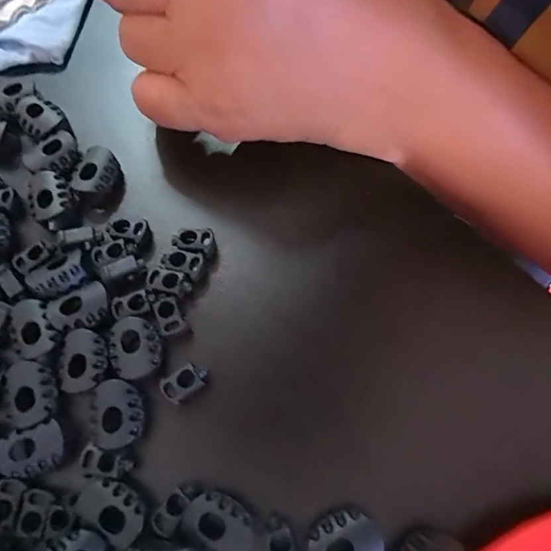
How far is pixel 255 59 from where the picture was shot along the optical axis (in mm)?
137

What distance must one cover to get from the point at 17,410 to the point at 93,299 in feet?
0.141

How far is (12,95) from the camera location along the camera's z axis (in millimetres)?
178

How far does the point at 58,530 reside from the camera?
0.115 meters

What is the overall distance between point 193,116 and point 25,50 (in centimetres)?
10.4

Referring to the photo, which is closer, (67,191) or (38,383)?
(38,383)

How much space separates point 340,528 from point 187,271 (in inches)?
3.84

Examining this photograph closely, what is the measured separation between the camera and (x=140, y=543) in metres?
0.111

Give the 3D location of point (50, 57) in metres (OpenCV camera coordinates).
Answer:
(-0.104, -0.099, 0.194)

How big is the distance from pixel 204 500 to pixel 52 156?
0.142 meters

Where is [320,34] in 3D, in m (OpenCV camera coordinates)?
(0.014, -0.076, 0.136)

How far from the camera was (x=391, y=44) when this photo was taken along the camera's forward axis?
14.4 cm

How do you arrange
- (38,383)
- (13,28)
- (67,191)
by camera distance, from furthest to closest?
(13,28) → (67,191) → (38,383)

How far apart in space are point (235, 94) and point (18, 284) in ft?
0.335

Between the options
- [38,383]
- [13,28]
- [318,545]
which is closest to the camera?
[318,545]

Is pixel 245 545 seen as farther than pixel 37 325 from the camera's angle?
No

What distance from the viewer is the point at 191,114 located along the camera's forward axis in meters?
0.151

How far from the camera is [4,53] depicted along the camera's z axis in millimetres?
194

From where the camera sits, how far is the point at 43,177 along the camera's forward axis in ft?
0.531

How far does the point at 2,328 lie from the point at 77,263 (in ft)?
0.112

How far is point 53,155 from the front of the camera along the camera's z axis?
0.166m

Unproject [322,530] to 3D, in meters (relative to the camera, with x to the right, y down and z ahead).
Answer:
(0.014, 0.075, 0.113)

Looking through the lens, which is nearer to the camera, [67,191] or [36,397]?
[36,397]
